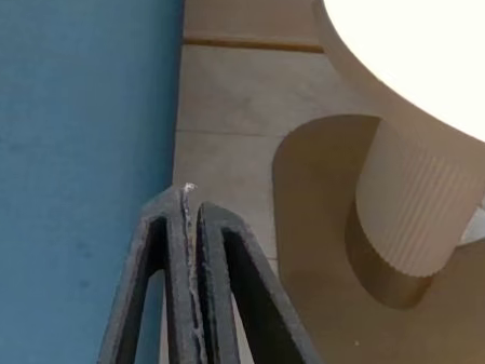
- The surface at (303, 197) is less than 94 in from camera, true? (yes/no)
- Yes.
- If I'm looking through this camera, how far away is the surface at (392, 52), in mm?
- It's about 430 mm away.
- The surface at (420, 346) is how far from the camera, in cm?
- Maybe 124.1 cm.
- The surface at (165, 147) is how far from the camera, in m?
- That's 0.821 m.
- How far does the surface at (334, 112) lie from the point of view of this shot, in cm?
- Maybe 164.9 cm.
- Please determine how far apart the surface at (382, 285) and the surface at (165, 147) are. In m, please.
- About 0.582 m, straight-line.
